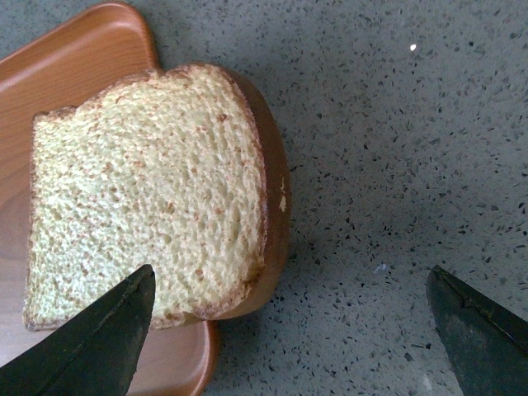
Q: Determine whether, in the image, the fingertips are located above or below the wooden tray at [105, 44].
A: below
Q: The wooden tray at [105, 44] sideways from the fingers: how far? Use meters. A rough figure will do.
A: 0.10 to the left
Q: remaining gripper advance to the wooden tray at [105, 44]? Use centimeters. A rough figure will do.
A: 14
